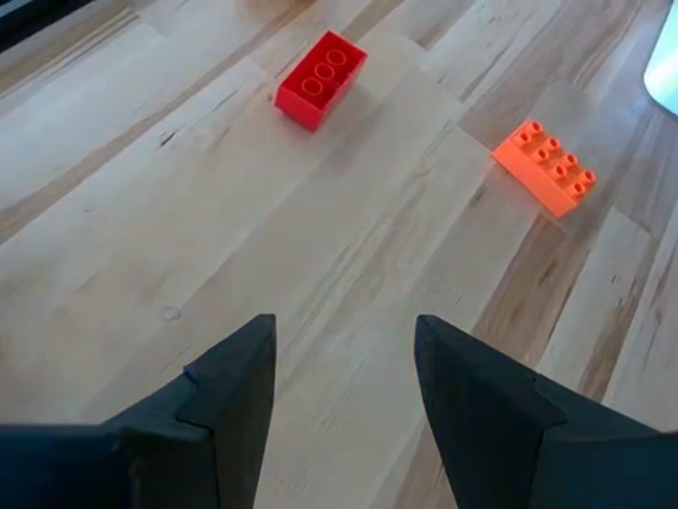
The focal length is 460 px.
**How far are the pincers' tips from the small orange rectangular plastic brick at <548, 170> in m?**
0.258 meters

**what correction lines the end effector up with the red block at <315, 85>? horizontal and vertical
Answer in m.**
Left 0.008 meters, up 0.060 meters

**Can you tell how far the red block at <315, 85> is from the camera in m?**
0.286 meters

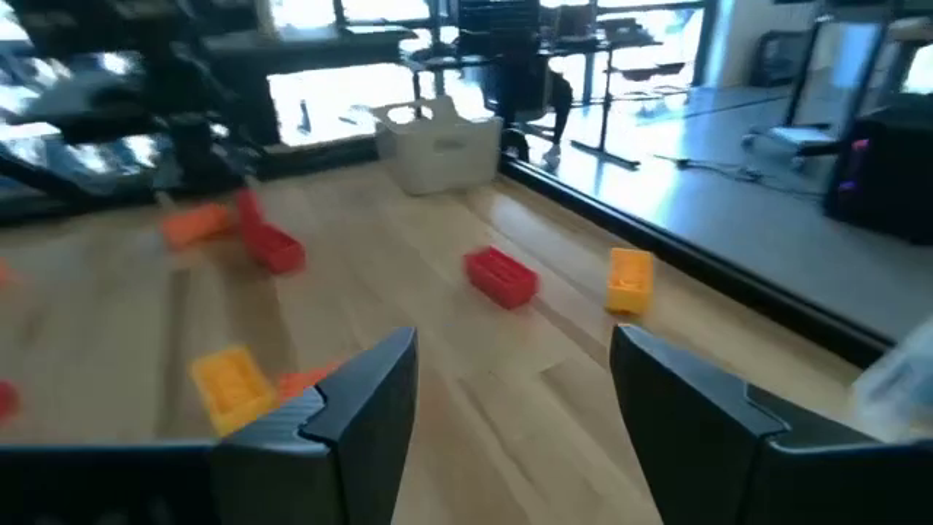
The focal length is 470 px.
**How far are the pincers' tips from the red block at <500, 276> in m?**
0.275 meters

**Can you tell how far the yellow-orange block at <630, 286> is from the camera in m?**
0.360 meters

